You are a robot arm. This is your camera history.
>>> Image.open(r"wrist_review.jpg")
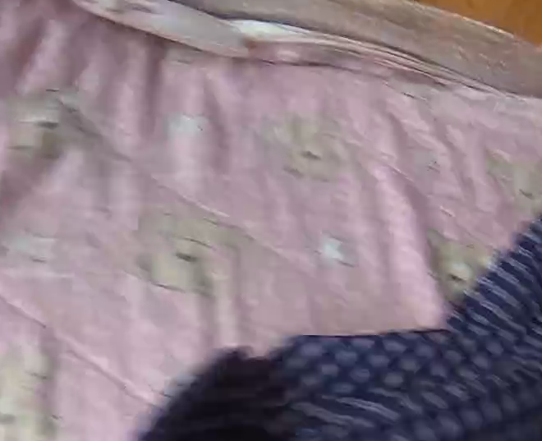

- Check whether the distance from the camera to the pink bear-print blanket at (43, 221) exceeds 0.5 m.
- No
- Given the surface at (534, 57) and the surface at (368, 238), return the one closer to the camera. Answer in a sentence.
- Looking at the surface at (534, 57) and the surface at (368, 238), what sits nearer the lens is the surface at (368, 238).
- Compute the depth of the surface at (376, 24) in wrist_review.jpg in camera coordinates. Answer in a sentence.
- The surface at (376, 24) in wrist_review.jpg sits 0.433 m from the camera.
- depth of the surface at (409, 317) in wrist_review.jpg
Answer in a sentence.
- Measured from the camera, the surface at (409, 317) in wrist_review.jpg is 0.331 m away.
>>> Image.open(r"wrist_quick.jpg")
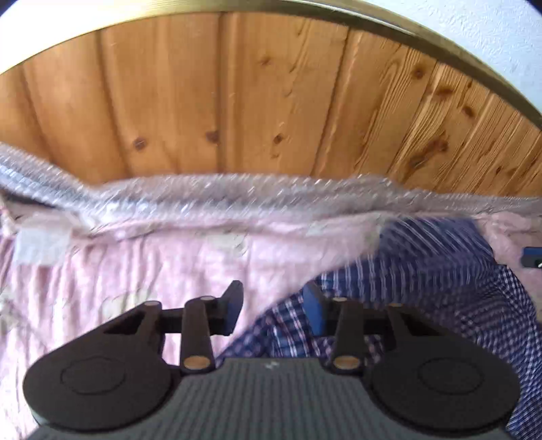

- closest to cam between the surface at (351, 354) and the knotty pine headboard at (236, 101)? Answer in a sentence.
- Between the surface at (351, 354) and the knotty pine headboard at (236, 101), the one that comes first in depth is the surface at (351, 354).
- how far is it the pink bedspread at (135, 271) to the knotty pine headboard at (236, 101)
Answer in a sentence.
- From the pink bedspread at (135, 271) to the knotty pine headboard at (236, 101) it is 0.230 m.
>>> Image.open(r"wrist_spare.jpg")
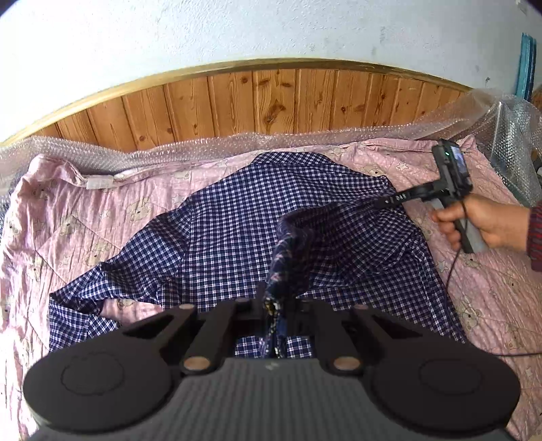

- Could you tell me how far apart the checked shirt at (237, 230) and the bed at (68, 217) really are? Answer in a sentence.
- The actual distance between the checked shirt at (237, 230) and the bed at (68, 217) is close to 0.388 m.
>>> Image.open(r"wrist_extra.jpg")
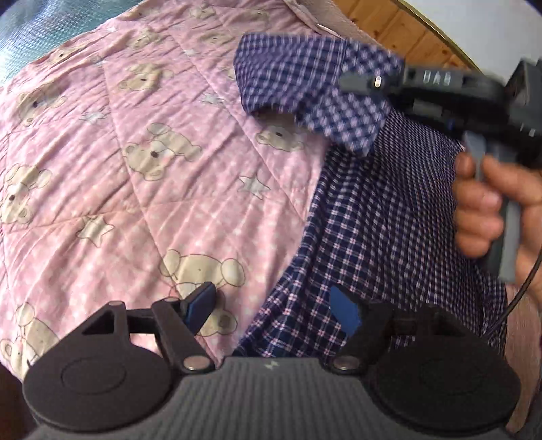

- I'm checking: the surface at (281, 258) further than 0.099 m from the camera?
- Yes
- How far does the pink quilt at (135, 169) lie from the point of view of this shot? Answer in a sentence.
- The camera is separated from the pink quilt at (135, 169) by 0.189 m.
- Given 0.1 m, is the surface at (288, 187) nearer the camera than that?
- No
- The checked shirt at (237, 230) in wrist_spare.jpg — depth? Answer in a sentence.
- From where the picture was taken, the checked shirt at (237, 230) in wrist_spare.jpg is about 0.420 m away.
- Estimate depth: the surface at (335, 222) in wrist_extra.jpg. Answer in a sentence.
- In camera coordinates, the surface at (335, 222) in wrist_extra.jpg has a depth of 0.224 m.
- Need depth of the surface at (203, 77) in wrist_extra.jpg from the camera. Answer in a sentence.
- In camera coordinates, the surface at (203, 77) in wrist_extra.jpg has a depth of 0.266 m.
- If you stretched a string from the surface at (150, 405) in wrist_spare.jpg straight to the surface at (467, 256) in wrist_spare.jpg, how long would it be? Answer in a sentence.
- In the real scene, the surface at (150, 405) in wrist_spare.jpg and the surface at (467, 256) in wrist_spare.jpg are separated by 0.567 m, point to point.
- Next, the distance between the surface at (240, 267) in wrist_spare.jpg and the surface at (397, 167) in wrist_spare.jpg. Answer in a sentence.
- In the real scene, the surface at (240, 267) in wrist_spare.jpg and the surface at (397, 167) in wrist_spare.jpg are separated by 0.508 m, point to point.
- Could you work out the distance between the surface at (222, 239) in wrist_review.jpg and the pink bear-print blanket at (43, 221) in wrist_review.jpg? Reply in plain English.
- Straight-line distance, the surface at (222, 239) in wrist_review.jpg to the pink bear-print blanket at (43, 221) in wrist_review.jpg: 0.097 m.
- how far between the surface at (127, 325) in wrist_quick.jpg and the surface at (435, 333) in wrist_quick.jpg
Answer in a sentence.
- The Euclidean distance from the surface at (127, 325) in wrist_quick.jpg to the surface at (435, 333) in wrist_quick.jpg measures 0.113 m.
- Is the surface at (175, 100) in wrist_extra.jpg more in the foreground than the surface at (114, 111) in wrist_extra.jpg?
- No
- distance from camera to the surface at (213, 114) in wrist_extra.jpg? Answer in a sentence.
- The range from the camera to the surface at (213, 114) in wrist_extra.jpg is 0.246 m.
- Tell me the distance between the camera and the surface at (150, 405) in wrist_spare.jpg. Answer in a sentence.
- The camera is separated from the surface at (150, 405) in wrist_spare.jpg by 0.041 m.
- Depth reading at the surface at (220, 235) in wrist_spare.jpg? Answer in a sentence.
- The surface at (220, 235) in wrist_spare.jpg appears at a camera distance of 0.414 m.
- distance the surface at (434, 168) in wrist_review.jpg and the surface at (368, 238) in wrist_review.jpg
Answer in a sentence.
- The direct distance between the surface at (434, 168) in wrist_review.jpg and the surface at (368, 238) in wrist_review.jpg works out to 0.097 m.
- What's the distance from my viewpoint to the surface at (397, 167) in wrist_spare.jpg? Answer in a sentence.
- Measured from the camera, the surface at (397, 167) in wrist_spare.jpg is 0.611 m away.
